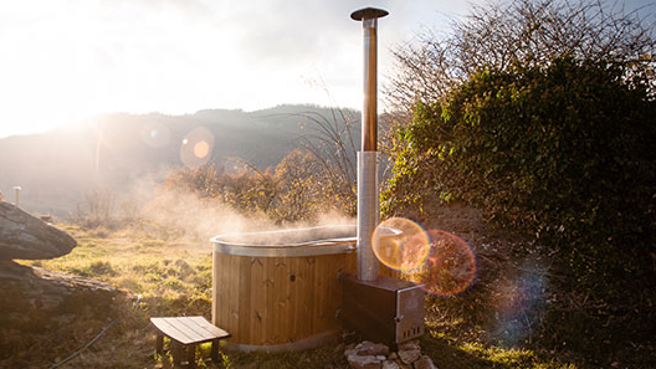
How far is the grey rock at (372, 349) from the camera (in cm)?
408.0
